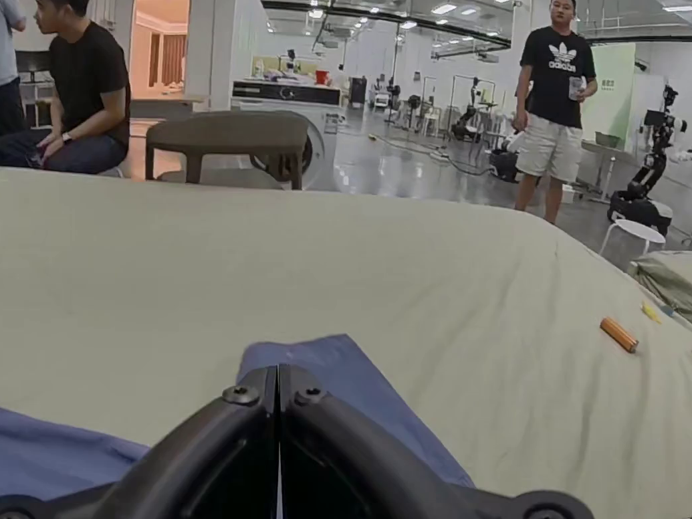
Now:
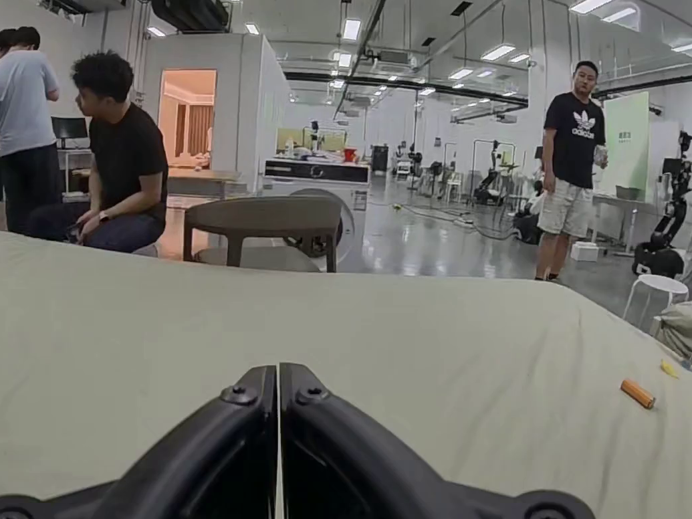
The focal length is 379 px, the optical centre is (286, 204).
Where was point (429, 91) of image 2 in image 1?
[411, 25]
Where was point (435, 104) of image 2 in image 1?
[416, 39]
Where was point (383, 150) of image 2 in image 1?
[361, 82]
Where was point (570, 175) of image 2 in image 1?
[547, 111]
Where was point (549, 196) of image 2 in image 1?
[525, 134]
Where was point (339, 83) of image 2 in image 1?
[318, 13]
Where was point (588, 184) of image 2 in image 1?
[573, 120]
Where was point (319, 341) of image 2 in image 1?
[271, 255]
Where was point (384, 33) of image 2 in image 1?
out of view
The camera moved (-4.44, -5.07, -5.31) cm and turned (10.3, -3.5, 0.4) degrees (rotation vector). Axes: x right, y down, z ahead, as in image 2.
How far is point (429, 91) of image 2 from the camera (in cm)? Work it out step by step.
In image 1: (411, 25)
Lens distortion: too large to triangulate
Depth by eye ≈ 744.2 cm
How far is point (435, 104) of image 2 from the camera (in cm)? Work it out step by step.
In image 1: (416, 39)
Lens distortion: too large to triangulate
Depth by eye ≈ 747.7 cm
